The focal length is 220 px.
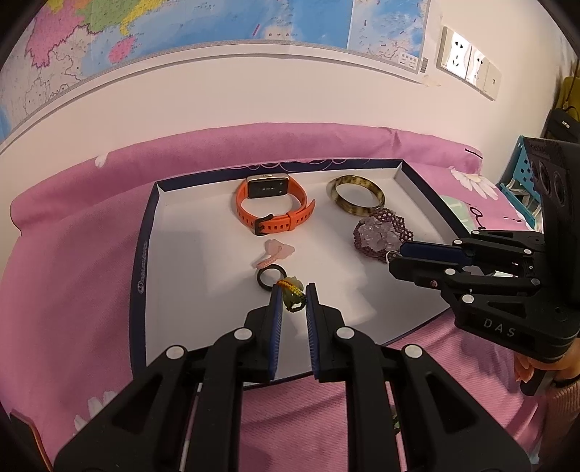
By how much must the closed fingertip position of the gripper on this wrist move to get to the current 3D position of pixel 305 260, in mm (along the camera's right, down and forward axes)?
(11, -14, 48)

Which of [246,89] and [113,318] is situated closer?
[113,318]

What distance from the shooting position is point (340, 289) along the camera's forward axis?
0.537ft

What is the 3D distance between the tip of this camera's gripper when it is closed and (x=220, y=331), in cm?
5.6

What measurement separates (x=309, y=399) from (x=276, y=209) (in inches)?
6.46

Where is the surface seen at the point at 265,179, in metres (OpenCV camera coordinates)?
(-0.025, -0.052, 0.207)

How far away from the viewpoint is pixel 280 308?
10.2cm

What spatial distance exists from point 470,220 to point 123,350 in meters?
0.40

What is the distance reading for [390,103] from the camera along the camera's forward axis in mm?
281

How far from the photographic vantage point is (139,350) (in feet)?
0.31

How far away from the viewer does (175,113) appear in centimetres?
21.6

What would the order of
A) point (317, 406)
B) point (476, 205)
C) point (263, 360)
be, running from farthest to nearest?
point (476, 205) → point (317, 406) → point (263, 360)

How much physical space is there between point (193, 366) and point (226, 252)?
11.6cm

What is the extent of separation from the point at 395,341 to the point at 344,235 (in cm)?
10.4

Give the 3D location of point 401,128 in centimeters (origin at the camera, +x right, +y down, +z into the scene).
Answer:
(18.8, -18.1, 32.0)

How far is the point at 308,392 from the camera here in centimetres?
11.3

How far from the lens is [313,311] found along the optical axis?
0.308 feet

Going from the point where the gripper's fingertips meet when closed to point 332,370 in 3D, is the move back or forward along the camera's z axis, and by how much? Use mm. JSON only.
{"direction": "back", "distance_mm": 66}

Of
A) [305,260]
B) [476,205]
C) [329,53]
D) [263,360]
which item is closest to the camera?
[263,360]

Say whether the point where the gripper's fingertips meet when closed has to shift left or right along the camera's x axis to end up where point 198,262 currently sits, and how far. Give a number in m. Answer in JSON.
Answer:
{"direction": "left", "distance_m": 0.074}

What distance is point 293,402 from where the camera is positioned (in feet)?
0.35

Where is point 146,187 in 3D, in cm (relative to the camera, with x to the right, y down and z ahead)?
(-15.8, -5.1, 20.0)

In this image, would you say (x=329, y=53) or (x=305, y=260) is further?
(x=329, y=53)

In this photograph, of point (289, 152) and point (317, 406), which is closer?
point (317, 406)

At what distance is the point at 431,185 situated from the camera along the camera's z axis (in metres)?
0.27

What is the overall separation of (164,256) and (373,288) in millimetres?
174

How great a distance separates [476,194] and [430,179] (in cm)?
13.1
